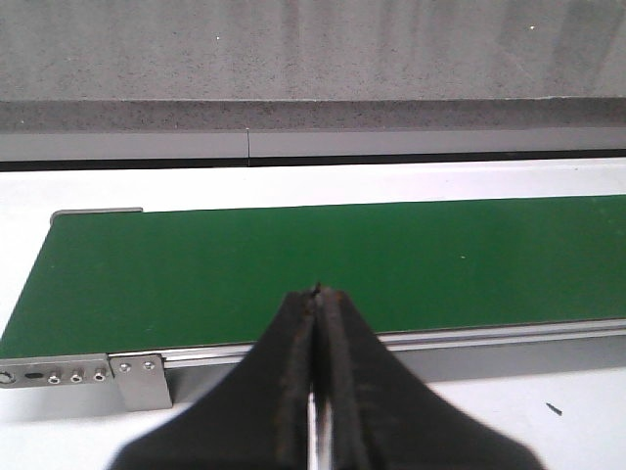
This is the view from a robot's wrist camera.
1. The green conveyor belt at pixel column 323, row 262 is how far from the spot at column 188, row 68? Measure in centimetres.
34.9 cm
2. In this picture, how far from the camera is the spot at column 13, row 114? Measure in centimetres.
53.7 cm
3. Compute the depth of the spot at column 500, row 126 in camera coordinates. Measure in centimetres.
61.8 cm
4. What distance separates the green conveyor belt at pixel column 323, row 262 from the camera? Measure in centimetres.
40.2 cm
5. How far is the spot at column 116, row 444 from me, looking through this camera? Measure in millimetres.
348 mm
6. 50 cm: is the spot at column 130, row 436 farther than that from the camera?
no
